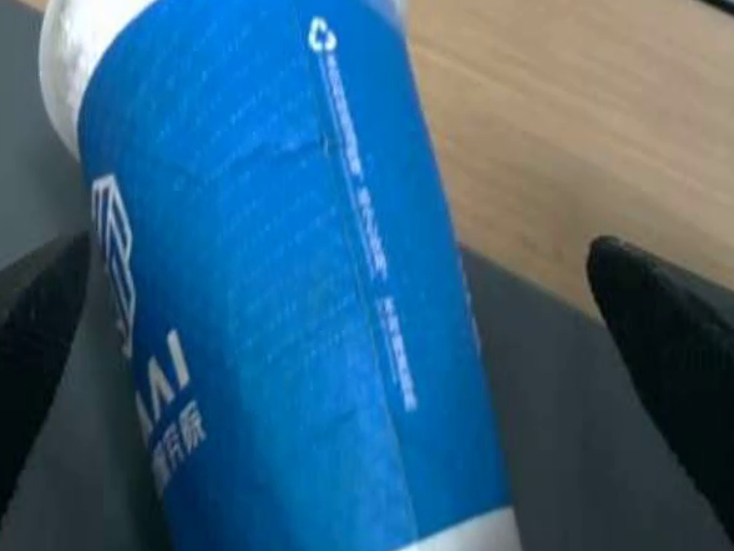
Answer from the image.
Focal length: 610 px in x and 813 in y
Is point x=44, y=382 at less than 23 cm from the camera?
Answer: yes
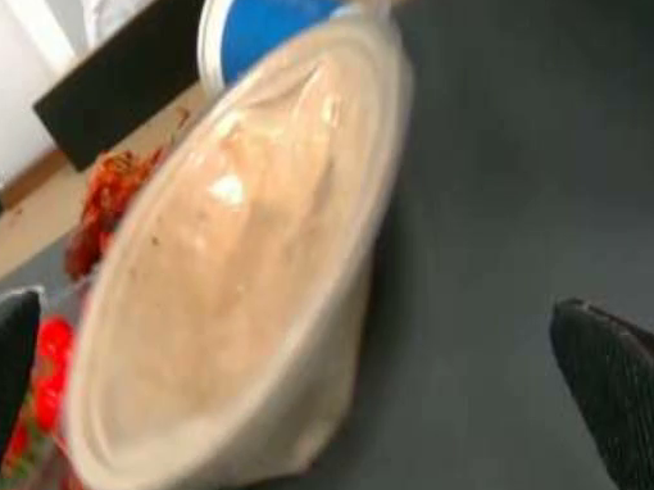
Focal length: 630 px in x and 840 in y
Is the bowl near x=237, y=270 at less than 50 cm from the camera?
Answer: yes
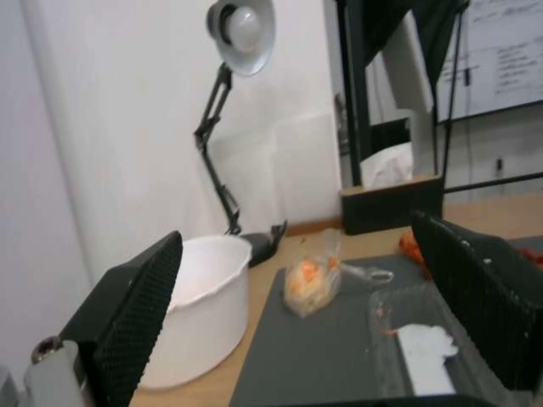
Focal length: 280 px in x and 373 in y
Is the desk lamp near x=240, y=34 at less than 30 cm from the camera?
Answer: no
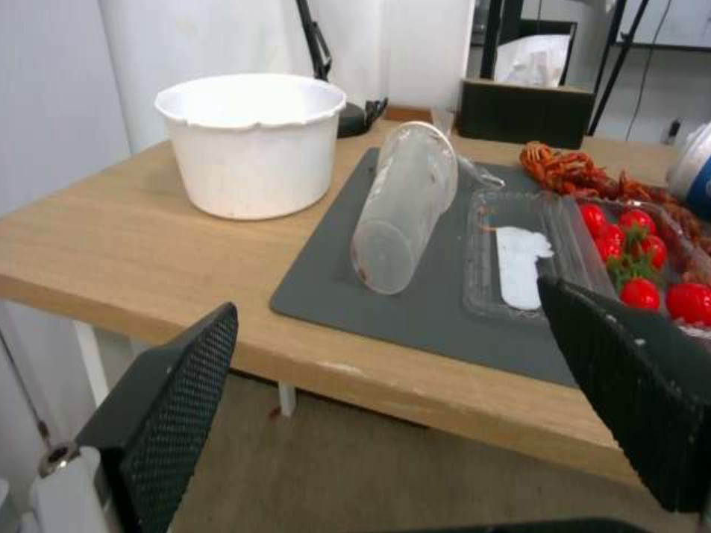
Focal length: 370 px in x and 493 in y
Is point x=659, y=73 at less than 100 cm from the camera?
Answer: no
